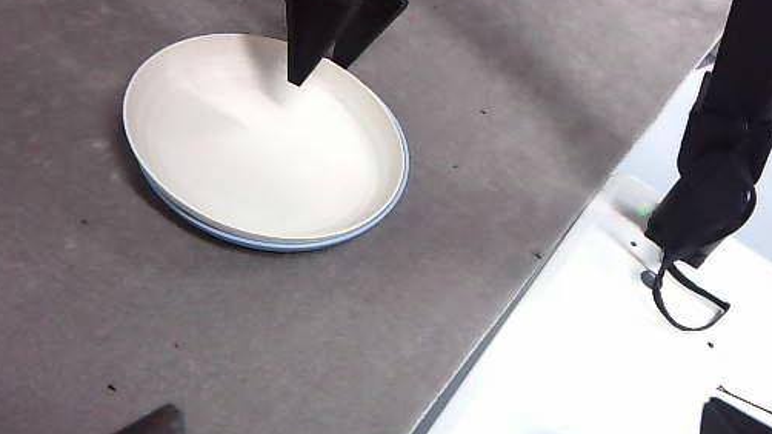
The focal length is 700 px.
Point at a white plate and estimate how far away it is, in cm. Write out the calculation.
Pixel: (271, 163)
Opposite edges: (128, 87), (395, 201)
Apparent size = √((395 − 128)² + (201 − 87)²) = 290 px
Real size ≈ 20.7 cm
Depth = focal length × real size / apparent size = 700 × 20.7 / 290 = 50.0 cm
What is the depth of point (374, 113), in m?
0.581
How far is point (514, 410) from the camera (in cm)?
48.2
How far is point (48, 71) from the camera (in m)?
0.530
